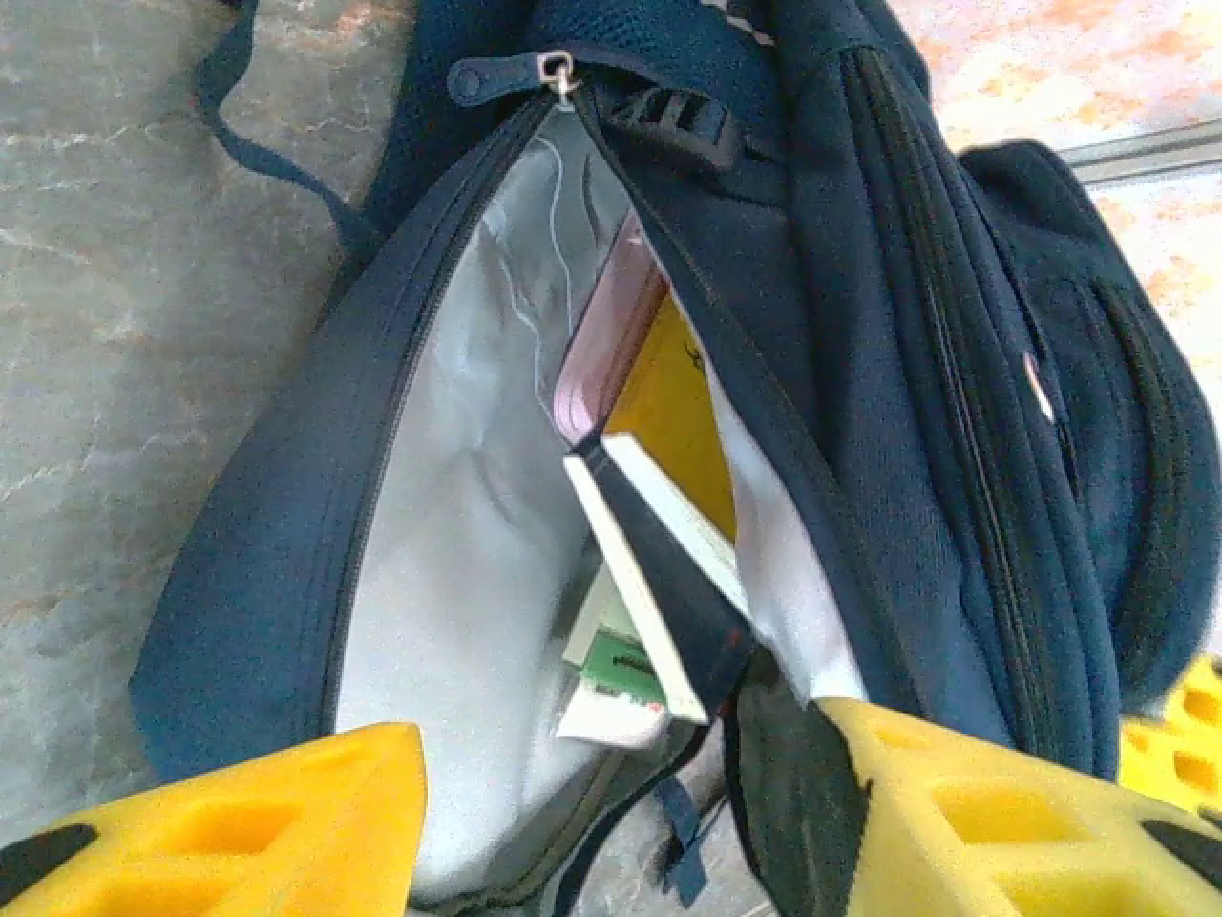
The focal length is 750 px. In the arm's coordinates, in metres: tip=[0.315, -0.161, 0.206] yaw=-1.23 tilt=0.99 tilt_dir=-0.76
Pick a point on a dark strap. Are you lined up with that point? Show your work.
Dark strap: pixel (222, 67)
Spot straight below the gripper: (70, 567)
Offset right in the picture ≈ 0.048 m
Offset up in the picture ≈ 0.153 m
Picture right, in the arm's axes = (cos(yaw), sin(yaw)) = (cos(-1.23), sin(-1.23)) = (0.334, -0.942)
Picture up, in the arm's axes = (-sin(yaw), cos(yaw)) = (0.942, 0.334)
Move = offset right * picture right + offset up * picture up = 0.048 * (0.334, -0.942) + 0.153 * (0.942, 0.334) = (0.160, 0.006) m
Goal = tip + move = (0.315, -0.161) + (0.160, 0.006) = (0.475, -0.155) m
Distance to move = sqrt(0.160^2 + 0.006^2) = 0.160 m
Lined up (within 0.02 m)? 0.160 >= 0.02, so no
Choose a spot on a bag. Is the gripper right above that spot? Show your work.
Bag: pixel (969, 440)
Spot straight below the gripper: (70, 567)
Offset right in the picture ≈ 0.094 m
Offset up in the picture ≈ 0.035 m
Picture right, in the arm's axes = (cos(yaw), sin(yaw)) = (cos(-1.23), sin(-1.23)) = (0.334, -0.942)
Picture up, in the arm's axes = (-sin(yaw), cos(yaw)) = (0.942, 0.334)
Move = offset right * picture right + offset up * picture up = 0.094 * (0.334, -0.942) + 0.035 * (0.942, 0.334) = (0.064, -0.077) m
Goal = tip + move = (0.315, -0.161) + (0.064, -0.077) = (0.379, -0.238) m
Distance to move = sqrt(0.064^2 + (-0.077)^2) = 0.100 m
Lined up (within 0.02 m)? 0.100 >= 0.02, so no
